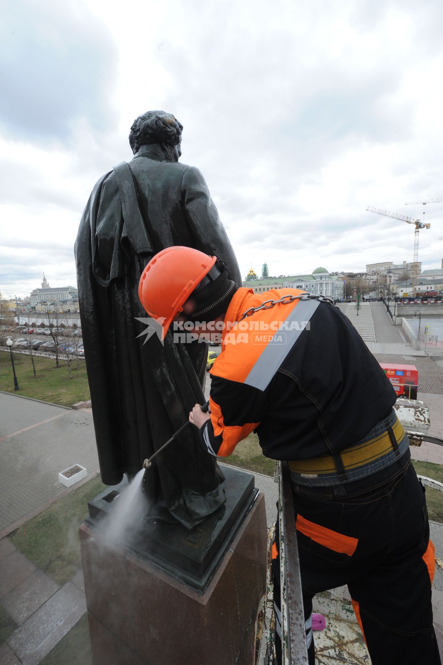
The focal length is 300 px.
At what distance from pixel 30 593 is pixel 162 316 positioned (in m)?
5.75

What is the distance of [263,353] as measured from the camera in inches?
54.5

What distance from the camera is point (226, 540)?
254 cm

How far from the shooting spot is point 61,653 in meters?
3.72

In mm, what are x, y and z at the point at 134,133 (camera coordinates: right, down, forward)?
(-768, -1757, 2609)

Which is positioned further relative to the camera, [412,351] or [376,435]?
[412,351]

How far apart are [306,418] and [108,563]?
2.45 m

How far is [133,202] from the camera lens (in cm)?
224

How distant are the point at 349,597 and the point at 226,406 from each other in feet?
13.6

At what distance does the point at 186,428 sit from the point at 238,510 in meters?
1.05

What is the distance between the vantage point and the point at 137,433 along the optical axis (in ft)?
8.56

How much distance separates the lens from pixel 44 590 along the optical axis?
4.71 m

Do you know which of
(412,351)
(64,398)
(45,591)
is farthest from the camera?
(412,351)

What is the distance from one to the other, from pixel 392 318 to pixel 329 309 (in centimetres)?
4350

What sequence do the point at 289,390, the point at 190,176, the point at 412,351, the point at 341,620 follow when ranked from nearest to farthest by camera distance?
the point at 289,390, the point at 190,176, the point at 341,620, the point at 412,351

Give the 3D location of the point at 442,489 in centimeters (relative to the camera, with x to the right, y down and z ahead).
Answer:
(239, 170, 320)

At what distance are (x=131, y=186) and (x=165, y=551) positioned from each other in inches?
114

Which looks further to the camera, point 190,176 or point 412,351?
point 412,351

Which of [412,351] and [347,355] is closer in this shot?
[347,355]

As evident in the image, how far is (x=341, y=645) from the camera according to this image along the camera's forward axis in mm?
2748

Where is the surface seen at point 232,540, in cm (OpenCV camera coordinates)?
(10, 182, 259)

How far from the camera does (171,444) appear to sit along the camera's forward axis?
2.44m

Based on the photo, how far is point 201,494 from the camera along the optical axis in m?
2.57
